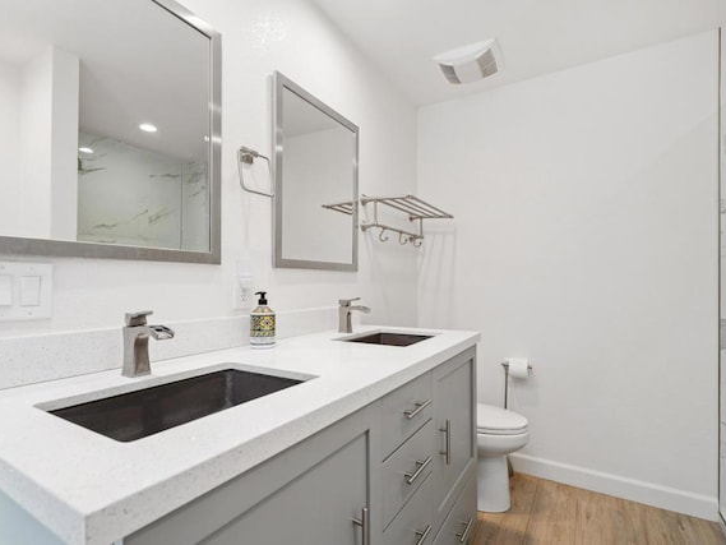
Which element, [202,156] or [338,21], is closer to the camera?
[202,156]

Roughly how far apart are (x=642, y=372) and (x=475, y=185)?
54.8 inches

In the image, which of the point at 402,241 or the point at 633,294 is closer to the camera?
the point at 633,294

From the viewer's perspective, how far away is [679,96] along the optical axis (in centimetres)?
204

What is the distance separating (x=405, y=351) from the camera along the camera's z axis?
1.23m

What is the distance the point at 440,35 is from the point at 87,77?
166 centimetres

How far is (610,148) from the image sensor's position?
7.20 feet

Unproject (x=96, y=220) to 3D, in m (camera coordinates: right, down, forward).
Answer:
(-0.64, -0.13, 0.97)

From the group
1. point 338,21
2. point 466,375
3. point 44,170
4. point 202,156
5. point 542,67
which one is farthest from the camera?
point 542,67

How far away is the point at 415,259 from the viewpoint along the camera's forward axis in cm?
274

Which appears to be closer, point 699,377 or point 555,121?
point 699,377

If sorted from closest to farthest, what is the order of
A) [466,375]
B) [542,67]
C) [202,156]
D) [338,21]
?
[202,156] → [466,375] → [338,21] → [542,67]

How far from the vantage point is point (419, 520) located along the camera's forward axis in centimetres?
114

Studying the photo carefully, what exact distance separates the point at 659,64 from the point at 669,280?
3.67 feet

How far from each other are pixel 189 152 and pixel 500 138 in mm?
1964

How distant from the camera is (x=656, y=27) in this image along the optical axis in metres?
1.95

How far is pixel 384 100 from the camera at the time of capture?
240 cm

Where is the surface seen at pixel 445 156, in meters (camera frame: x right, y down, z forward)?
(0.56, -0.78, 2.69)

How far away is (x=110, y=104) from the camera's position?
3.33ft

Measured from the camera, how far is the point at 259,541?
59cm

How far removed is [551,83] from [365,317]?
68.9 inches

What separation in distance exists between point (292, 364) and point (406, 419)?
13.2 inches

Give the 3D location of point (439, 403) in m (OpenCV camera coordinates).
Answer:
(0.25, 0.43, 1.32)
